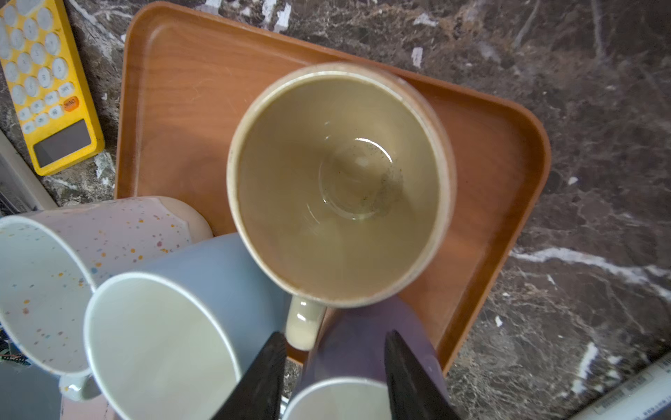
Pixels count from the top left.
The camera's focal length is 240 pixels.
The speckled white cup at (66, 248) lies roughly 0.13 metres from the fingertips.
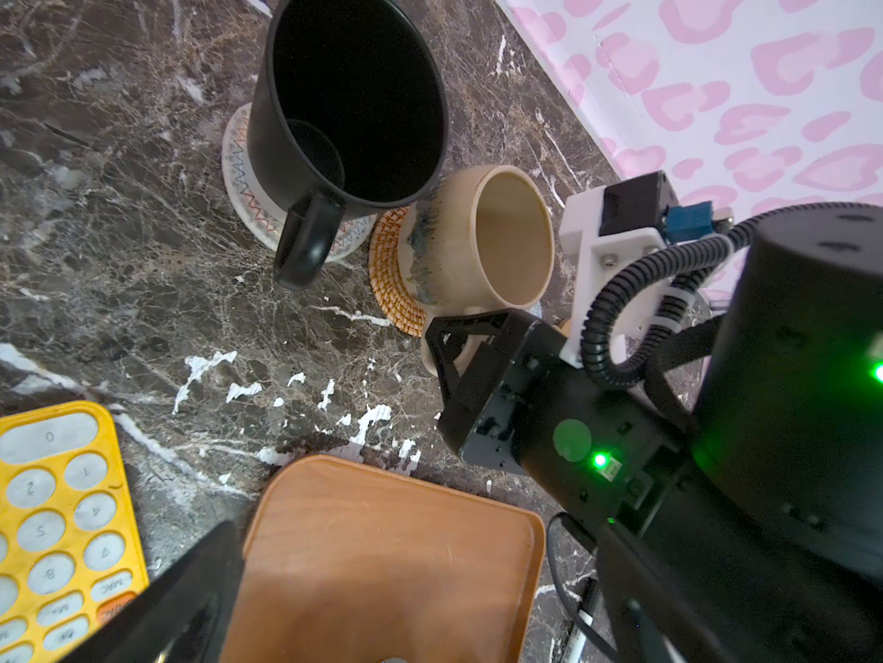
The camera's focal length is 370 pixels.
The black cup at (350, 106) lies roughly 0.22 metres from the fingertips.
